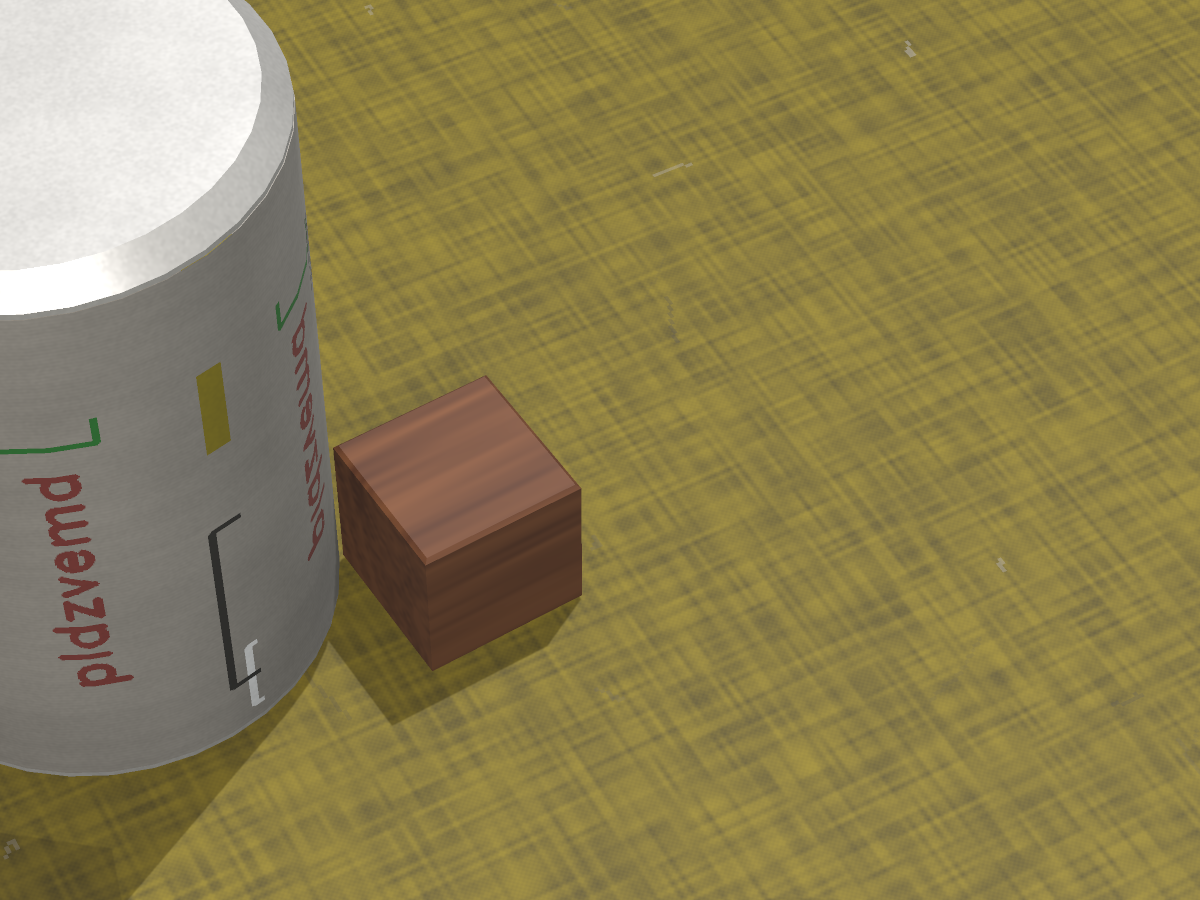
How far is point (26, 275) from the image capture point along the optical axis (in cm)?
41.7

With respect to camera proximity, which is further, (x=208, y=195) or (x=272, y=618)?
(x=272, y=618)

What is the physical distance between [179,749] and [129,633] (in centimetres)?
3.1

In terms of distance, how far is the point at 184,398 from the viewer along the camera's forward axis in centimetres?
44.0

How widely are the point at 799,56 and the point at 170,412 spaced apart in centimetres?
20.1

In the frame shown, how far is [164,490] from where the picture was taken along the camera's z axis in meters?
0.45

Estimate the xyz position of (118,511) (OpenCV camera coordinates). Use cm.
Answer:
(-6.6, 0.8, 44.9)

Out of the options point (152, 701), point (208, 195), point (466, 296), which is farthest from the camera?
point (466, 296)

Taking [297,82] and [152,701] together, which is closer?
[152,701]

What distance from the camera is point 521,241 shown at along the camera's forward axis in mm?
573

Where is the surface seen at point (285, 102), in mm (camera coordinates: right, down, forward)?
(-42, -47, 441)

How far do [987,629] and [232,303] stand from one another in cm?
14.5

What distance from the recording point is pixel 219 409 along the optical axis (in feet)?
1.47

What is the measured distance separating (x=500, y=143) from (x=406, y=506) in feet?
0.37

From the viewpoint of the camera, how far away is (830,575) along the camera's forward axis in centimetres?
52.4

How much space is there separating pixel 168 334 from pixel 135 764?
0.09 metres

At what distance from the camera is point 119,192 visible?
1.396ft

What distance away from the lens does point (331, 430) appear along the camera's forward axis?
0.54m

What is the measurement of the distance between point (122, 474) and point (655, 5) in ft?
0.67

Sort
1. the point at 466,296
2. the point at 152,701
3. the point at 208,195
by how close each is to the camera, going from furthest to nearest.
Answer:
the point at 466,296 > the point at 152,701 > the point at 208,195

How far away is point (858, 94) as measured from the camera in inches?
23.52

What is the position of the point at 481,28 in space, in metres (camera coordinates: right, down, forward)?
(-0.022, -0.079, 0.609)
